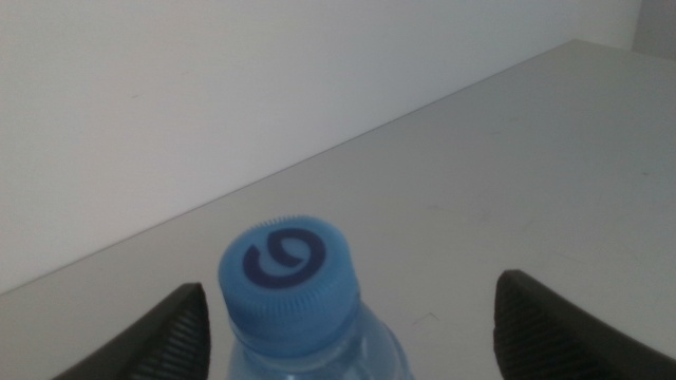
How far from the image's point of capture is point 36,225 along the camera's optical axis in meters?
0.356

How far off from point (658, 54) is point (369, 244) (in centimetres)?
56.5

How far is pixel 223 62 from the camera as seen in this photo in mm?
374

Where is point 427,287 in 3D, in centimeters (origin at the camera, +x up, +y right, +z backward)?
(-6.4, 5.9, -31.4)

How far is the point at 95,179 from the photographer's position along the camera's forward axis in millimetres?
363

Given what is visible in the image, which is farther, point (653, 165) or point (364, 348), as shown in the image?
point (653, 165)

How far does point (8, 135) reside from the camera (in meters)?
0.318

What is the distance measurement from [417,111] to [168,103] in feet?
0.876

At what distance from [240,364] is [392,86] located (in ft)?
1.001

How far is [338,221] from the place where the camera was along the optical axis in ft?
1.266

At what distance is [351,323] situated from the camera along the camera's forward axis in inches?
11.74

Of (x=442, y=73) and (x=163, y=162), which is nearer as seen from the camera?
(x=163, y=162)

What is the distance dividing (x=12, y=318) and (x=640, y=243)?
436 millimetres

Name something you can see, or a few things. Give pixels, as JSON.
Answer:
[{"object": "blue cap", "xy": [287, 271]}]

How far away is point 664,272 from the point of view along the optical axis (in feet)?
0.984

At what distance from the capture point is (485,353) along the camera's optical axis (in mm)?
269

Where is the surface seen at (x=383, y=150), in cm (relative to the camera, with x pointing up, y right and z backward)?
(3.9, 4.5, -46.6)

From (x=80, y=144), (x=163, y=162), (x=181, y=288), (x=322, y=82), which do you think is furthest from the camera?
(x=322, y=82)
